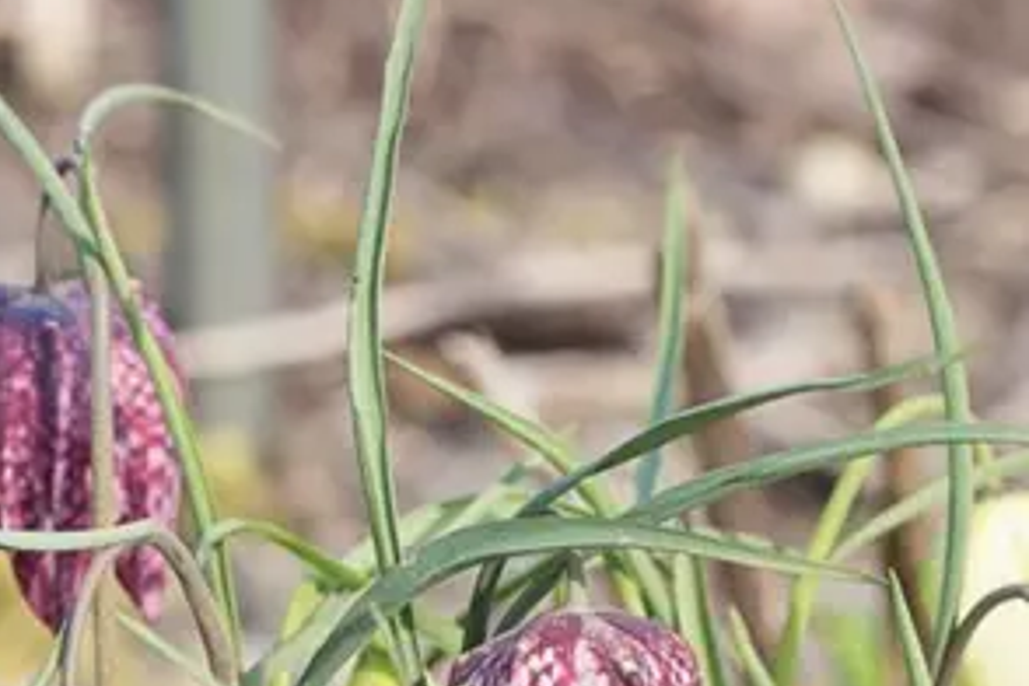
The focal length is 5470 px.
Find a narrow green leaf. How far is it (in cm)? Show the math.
Pixel: (939, 341)
Endpoints: (834, 5), (939, 656)
Apparent span = sqrt((939 - 834)^2 + (656 - 5)^2) = 659 px
True span: about 7.2 cm
Distance = focal length * true span / apparent span = 5470 * 7.2 / 659 = 59.8 cm
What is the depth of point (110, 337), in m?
0.594
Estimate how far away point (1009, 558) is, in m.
0.653
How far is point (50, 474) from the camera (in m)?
0.602
